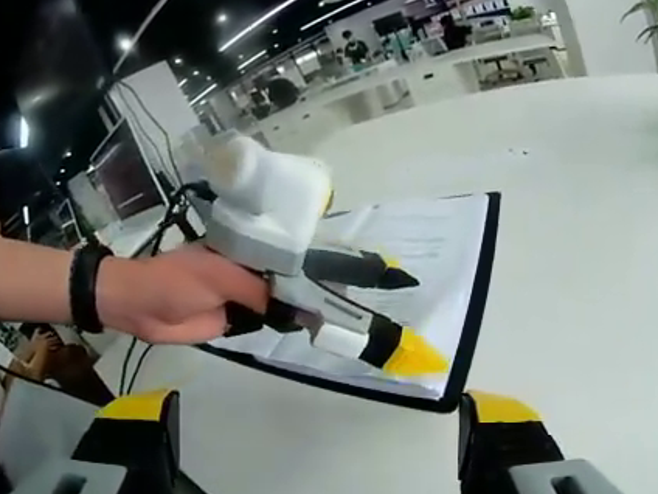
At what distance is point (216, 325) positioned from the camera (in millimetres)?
216

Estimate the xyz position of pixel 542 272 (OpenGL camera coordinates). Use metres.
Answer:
(0.206, -0.023, -0.268)

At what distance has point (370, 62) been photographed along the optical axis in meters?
4.806

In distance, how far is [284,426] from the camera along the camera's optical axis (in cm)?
25.7

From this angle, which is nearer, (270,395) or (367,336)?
(367,336)

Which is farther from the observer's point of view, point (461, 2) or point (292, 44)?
point (292, 44)

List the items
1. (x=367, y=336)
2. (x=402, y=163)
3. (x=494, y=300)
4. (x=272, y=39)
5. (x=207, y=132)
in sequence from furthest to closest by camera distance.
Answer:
(x=272, y=39), (x=207, y=132), (x=402, y=163), (x=494, y=300), (x=367, y=336)

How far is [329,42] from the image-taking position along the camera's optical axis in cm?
465.2

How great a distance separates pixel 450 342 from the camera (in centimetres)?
24.9

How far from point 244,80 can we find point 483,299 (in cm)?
537.4

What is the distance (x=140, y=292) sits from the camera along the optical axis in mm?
188

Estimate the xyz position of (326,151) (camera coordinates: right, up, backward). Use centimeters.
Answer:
(-0.6, 31.1, -103.9)

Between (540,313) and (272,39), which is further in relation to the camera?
(272,39)

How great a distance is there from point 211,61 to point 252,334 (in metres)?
5.333

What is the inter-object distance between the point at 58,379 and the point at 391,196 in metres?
1.558

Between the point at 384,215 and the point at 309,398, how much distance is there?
0.956ft

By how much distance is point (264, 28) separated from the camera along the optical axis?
4.391 m

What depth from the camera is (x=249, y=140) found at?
0.173 metres

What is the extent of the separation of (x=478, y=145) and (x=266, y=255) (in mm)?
541

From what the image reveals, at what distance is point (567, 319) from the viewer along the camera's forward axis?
21.5cm

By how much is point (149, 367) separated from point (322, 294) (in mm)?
379

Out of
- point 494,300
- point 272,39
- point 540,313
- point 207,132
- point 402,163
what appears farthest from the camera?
point 272,39

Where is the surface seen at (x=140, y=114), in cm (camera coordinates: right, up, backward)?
(-258.6, 187.3, -374.4)
